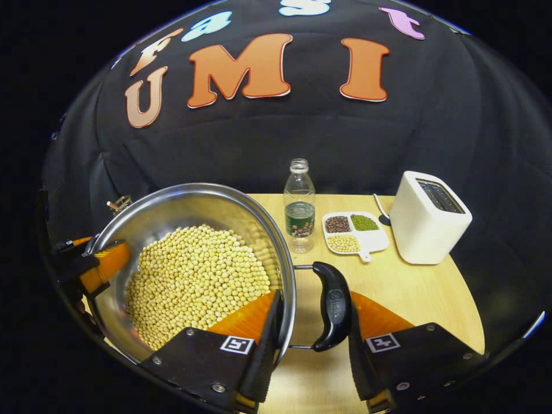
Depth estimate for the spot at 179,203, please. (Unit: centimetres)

Looks like 20.6cm.

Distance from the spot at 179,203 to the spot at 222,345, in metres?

approx 0.188m

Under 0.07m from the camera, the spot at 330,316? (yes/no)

no

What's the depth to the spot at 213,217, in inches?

Close to 8.3in.

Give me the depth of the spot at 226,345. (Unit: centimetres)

The spot at 226,345 sits about 5.8cm away.

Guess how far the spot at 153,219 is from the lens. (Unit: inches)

8.0in from the camera.

